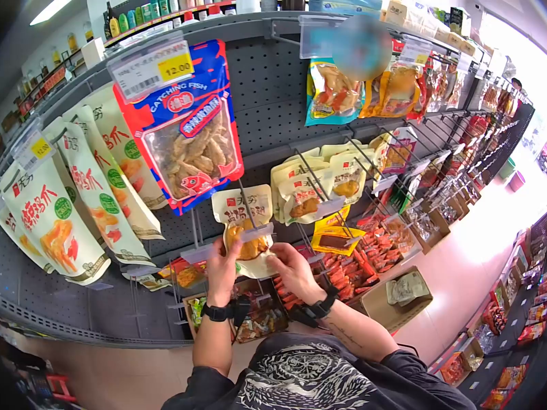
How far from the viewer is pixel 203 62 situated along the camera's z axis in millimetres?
224

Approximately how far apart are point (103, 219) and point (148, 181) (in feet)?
0.380

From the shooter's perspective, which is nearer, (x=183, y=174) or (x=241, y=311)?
(x=183, y=174)

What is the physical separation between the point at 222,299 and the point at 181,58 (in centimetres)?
39.4

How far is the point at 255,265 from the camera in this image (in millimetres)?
424

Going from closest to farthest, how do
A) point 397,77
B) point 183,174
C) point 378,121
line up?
1. point 183,174
2. point 397,77
3. point 378,121

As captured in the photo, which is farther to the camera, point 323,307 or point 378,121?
point 378,121

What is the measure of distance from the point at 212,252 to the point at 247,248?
0.073 metres

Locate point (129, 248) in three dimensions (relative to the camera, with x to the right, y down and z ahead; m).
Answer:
(-0.222, 0.067, 0.262)

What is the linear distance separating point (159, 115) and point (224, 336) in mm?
425

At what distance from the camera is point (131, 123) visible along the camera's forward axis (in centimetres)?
21.0

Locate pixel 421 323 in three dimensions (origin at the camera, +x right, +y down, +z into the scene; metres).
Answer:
(1.233, 1.017, 1.229)

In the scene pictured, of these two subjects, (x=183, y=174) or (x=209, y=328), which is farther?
(x=209, y=328)

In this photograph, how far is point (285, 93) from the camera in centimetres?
39.7

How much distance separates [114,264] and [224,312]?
568 millimetres

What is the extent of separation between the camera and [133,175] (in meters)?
0.287

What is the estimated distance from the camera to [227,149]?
0.340 meters

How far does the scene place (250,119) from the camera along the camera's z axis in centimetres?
42.1

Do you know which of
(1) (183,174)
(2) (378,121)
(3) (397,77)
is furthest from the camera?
(2) (378,121)

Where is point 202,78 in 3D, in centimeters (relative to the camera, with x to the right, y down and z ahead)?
(-9.8, -16.9, 23.5)

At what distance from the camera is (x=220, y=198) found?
0.437 m

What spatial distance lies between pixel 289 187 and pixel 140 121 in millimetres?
356

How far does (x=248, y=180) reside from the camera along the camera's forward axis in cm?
55.0
